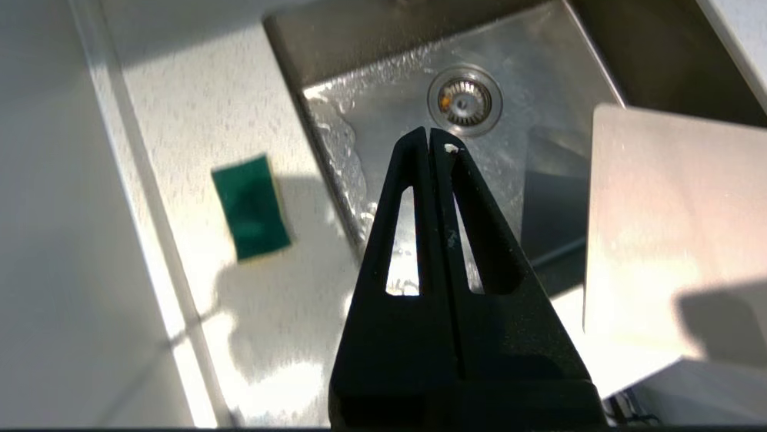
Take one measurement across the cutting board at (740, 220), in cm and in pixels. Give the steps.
Physical size ≈ 24.7 cm
Edges: (719, 359), (755, 129)
Size in pixels = √((755 - 719)² + (359 - 129)²) = 233 px
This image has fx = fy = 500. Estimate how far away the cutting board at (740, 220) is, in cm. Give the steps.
Distance = focal length · physical size / size in pixels = 500 · 24.7 / 233 = 53.0 cm
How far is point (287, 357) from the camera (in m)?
0.461
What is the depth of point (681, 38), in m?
0.656
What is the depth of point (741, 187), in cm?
52.5
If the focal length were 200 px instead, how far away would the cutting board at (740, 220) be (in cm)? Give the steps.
Distance = focal length · physical size / size in pixels = 200 · 24.7 / 233 = 21.2 cm
